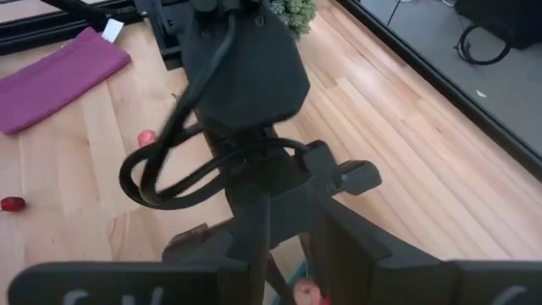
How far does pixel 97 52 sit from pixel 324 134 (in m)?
0.44

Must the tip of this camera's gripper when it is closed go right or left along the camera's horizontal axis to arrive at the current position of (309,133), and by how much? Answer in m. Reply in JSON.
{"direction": "right", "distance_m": 0.052}

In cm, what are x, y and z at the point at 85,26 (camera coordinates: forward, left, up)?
(53.4, 36.1, 25.0)

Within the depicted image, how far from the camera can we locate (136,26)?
0.57 meters

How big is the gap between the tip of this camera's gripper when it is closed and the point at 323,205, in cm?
1.8

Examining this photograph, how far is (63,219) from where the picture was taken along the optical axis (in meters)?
0.35

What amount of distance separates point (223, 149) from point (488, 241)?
0.37m

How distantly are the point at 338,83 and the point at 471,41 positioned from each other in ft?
6.62

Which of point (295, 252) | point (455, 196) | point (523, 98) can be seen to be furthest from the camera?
point (523, 98)

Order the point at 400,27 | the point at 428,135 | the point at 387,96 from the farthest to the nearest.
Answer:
the point at 400,27 → the point at 387,96 → the point at 428,135

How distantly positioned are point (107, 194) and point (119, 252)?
0.09 m

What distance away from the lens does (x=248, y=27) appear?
141 mm

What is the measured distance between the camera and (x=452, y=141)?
1.440ft

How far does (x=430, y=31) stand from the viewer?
2.01 metres

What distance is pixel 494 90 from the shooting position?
1714 mm

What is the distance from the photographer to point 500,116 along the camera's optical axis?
160.7 cm

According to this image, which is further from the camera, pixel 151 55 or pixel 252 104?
pixel 151 55

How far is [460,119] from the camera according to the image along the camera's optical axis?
464mm

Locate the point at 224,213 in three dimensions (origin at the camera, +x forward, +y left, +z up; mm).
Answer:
(365, 59, -79)

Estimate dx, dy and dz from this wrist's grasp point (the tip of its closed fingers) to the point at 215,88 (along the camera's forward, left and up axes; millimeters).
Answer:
(26, 37, 51)

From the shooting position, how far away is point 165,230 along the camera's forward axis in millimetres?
351

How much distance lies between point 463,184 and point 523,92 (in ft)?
6.24

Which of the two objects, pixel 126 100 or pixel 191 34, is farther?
pixel 126 100

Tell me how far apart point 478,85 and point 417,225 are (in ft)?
6.08

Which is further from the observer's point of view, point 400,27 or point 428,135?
point 400,27

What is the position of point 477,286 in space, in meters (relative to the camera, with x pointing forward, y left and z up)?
(0.036, -0.028, -0.018)

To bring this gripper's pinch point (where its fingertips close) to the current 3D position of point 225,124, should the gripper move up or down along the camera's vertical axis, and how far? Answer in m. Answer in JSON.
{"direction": "up", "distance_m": 0.033}
